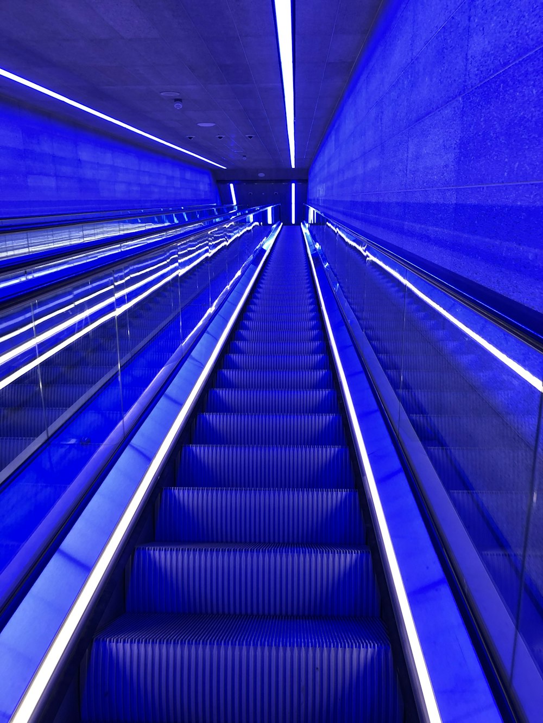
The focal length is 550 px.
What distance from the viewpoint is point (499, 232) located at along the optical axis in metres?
3.29

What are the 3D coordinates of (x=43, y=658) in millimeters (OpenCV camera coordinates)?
(-803, 1048, 1946)

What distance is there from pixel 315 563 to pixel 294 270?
9277mm

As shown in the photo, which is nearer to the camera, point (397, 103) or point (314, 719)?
point (314, 719)

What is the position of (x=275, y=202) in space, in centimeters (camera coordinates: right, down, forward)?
(25, -1135, 3941)

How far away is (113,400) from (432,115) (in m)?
3.65

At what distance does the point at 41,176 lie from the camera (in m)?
12.8

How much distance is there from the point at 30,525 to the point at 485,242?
3044 mm

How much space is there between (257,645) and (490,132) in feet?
10.5

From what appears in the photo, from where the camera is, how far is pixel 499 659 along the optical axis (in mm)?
1649

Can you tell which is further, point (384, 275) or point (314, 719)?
point (384, 275)

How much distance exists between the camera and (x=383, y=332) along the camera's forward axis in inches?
157

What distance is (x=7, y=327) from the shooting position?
2236 millimetres

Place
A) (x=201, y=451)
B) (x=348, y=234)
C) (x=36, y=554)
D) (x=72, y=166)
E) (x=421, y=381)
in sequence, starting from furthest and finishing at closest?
(x=72, y=166)
(x=348, y=234)
(x=201, y=451)
(x=421, y=381)
(x=36, y=554)

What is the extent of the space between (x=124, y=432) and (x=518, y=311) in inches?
90.1

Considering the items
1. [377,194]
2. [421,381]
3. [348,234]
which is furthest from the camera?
[377,194]

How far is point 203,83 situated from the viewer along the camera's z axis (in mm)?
10750

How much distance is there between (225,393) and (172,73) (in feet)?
24.7

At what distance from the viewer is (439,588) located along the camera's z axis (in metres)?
2.01

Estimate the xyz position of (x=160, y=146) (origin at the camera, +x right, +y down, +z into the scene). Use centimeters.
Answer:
(-419, -817, 2094)

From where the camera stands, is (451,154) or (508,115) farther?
(451,154)

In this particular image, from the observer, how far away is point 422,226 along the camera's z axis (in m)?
5.14

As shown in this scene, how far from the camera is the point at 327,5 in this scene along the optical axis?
6.80 metres
